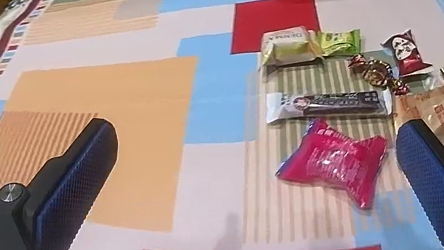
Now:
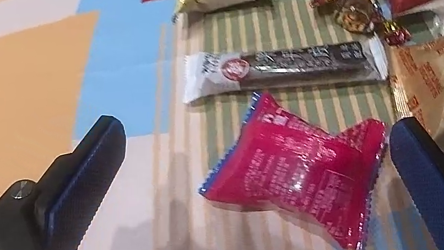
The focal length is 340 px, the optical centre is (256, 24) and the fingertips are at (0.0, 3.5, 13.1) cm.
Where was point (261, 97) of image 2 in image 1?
[316, 120]
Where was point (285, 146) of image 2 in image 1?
[330, 146]
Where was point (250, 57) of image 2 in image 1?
[310, 96]
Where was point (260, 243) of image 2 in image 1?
[311, 204]
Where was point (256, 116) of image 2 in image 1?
[313, 131]
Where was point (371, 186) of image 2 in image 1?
[376, 173]
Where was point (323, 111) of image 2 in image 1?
[351, 131]
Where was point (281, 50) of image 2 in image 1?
[328, 94]
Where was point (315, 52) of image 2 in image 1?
[349, 96]
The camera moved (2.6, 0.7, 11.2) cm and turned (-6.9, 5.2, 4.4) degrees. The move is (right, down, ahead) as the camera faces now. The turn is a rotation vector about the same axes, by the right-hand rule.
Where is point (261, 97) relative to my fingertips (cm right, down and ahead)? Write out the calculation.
Same point in image 1: (316, 120)
Lens distortion: too large to triangulate
Estimated depth ≈ 15.5 cm
Right of the camera = (x - centre x) × depth / focal length = (261 - 256) × 15.5 / 340 = 0.2 cm
Down from the camera = (y - centre y) × depth / focal length = (97 - 24) × 15.5 / 340 = 3.3 cm
Offset = (right, down, depth) - fingertips = (0.2, 3.3, 15.5) - (0.0, 3.5, 13.1) = (0.2, -0.2, 2.4) cm
If I closed now, would that point be between the fingertips? no
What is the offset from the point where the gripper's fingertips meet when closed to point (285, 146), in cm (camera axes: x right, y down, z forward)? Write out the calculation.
Same point in image 1: (330, 146)
Lens distortion: too large to triangulate
Estimated depth ≈ 12.5 cm
Right of the camera ≈ 1.1 cm
Down from the camera ≈ 4.7 cm
Offset = (right, down, depth) - fingertips = (1.1, 4.7, 12.5) - (0.0, 3.5, 13.1) = (1.1, 1.2, -0.6) cm
If I closed now, would that point be between the fingertips? yes
